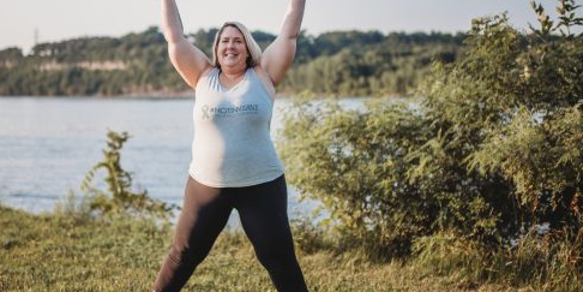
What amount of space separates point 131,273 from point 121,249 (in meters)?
1.16

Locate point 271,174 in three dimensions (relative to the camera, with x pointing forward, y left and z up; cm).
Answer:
(444, 13, -19)

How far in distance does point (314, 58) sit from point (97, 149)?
15.9m

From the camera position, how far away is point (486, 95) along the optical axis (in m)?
6.96

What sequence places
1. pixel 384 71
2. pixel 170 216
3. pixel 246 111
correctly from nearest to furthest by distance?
pixel 246 111 < pixel 170 216 < pixel 384 71

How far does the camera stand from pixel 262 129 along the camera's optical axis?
4.43 metres

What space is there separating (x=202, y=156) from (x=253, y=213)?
0.51 m

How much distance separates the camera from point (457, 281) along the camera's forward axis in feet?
21.4

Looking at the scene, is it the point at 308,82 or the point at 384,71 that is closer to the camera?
the point at 384,71

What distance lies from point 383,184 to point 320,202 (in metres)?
1.17

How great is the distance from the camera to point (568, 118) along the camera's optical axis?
6.17m

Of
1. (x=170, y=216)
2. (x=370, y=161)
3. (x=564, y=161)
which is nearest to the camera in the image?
(x=564, y=161)

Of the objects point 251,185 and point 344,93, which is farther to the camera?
point 344,93

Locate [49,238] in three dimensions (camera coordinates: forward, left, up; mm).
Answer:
(7851, 2869, -1099)

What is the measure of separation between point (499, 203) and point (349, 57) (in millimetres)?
22927

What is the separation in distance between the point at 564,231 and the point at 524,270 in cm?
52

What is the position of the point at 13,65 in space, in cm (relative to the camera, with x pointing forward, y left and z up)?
(7669, 3247, 940)

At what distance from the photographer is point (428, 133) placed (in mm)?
7166

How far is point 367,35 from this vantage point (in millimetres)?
39445

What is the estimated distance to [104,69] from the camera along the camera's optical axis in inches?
2907

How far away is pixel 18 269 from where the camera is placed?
630 cm

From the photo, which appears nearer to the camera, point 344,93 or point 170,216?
point 344,93

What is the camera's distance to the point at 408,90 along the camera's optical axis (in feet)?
25.4
